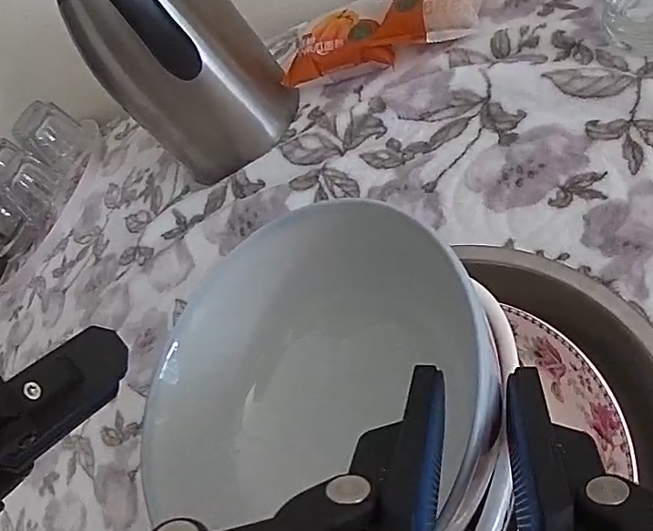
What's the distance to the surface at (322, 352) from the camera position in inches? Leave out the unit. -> 6.7
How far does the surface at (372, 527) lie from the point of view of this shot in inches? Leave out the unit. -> 3.0
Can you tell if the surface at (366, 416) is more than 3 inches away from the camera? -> yep
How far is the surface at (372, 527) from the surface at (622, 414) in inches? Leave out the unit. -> 5.2
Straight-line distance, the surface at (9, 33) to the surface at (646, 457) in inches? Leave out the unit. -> 33.0
